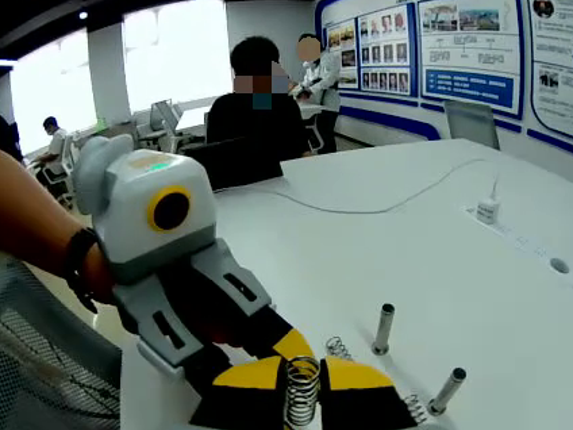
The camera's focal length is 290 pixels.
The direct distance between pixel x=475, y=119 and the pins @ x=383, y=326 works out to 1.62 meters.
The estimated depth of the pins @ x=383, y=326 from the camera is 0.22 meters.
Along the camera's viewing axis, pixel x=288, y=10 is 4.01 meters out.
Pixel x=365, y=131 is more remote from the camera than pixel x=452, y=130 by 2.51 meters.
Pixel x=475, y=119 is at a depth of 1.32 meters.
Measured from the camera, pixel x=383, y=58 is 2.92 meters away.
The distance between the lens and pixel x=112, y=336 is 1.22 meters.
